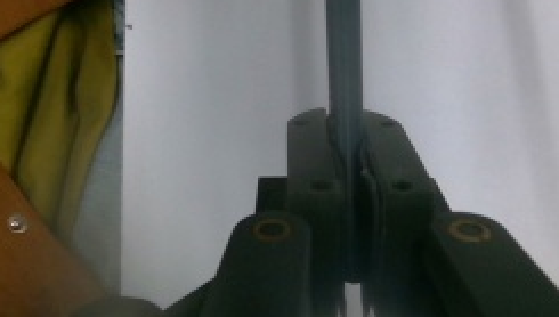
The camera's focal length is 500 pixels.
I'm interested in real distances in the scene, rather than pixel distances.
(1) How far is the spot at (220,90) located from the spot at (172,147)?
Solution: 1.1 in
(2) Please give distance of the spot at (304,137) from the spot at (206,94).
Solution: 4.0 in
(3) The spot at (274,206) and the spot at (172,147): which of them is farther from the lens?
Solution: the spot at (172,147)
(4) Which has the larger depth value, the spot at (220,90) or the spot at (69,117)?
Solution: the spot at (69,117)
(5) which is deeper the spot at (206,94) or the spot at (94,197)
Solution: the spot at (94,197)
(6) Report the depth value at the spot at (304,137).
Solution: 3.9 in
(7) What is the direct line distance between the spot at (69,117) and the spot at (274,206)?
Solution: 8.6 in
